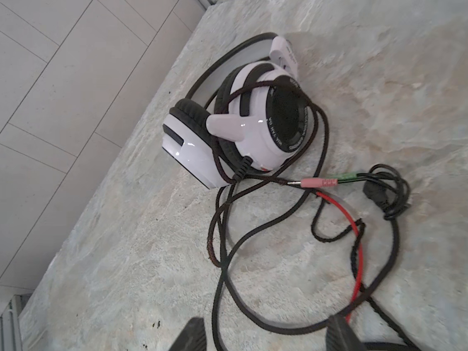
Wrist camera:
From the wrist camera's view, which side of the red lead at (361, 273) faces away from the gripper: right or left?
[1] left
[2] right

2

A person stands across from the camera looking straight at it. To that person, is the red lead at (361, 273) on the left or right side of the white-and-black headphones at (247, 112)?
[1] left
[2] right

1

